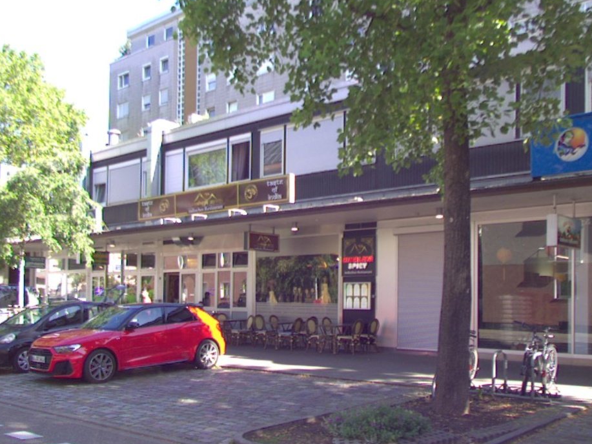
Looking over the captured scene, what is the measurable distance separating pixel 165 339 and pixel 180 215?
7059 mm

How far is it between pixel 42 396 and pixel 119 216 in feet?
49.5

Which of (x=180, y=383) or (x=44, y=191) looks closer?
(x=180, y=383)

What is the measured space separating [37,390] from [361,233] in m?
9.19

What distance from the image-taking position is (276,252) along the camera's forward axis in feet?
61.2

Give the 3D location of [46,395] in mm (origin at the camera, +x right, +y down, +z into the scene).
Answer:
(-4141, 2810, 10533)

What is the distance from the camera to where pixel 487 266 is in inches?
610

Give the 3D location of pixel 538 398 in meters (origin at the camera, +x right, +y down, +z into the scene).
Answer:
(3.40, 2.40, 8.79)

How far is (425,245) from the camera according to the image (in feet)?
52.3

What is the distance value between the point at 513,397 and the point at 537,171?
15.5ft

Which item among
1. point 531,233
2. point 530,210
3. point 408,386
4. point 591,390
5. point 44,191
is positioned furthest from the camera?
point 531,233

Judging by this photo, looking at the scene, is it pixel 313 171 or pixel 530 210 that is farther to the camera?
pixel 313 171

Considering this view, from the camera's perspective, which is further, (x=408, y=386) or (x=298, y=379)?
(x=298, y=379)

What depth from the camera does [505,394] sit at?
918 centimetres

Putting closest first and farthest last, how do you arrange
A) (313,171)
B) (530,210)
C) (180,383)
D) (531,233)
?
(180,383) < (530,210) < (531,233) < (313,171)

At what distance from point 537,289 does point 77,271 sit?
18087mm

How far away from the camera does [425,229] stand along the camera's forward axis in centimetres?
1583

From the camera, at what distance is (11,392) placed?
11.0 metres

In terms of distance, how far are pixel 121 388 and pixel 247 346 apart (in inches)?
308

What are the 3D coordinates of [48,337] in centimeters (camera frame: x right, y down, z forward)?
(-474, 216, 1223)

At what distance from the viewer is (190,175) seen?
22.8m

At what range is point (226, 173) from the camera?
21219mm

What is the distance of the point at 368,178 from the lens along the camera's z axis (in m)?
17.3
